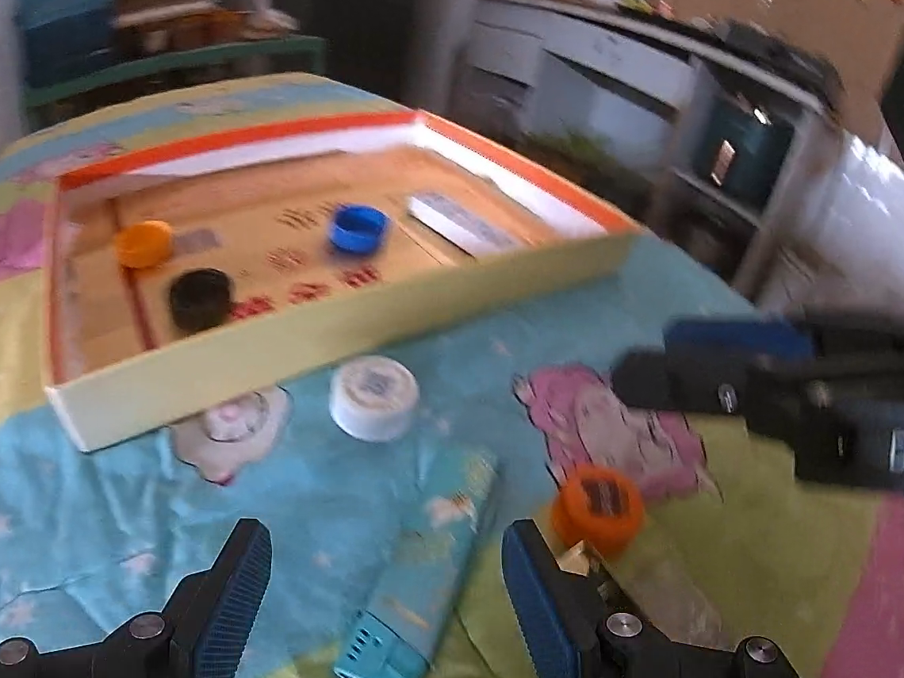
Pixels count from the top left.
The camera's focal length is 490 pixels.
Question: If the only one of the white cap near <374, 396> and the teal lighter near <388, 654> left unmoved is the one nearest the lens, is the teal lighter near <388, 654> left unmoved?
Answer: yes

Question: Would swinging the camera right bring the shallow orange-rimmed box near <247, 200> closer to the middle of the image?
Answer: no

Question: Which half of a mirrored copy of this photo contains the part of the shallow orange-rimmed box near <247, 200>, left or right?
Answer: right

